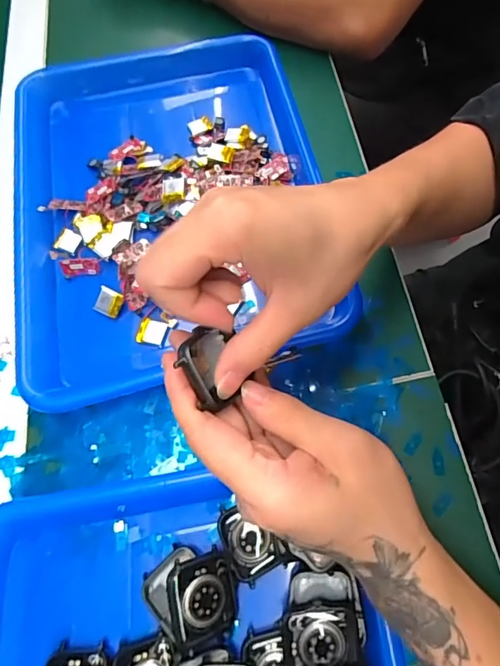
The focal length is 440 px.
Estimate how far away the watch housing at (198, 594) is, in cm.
26.3
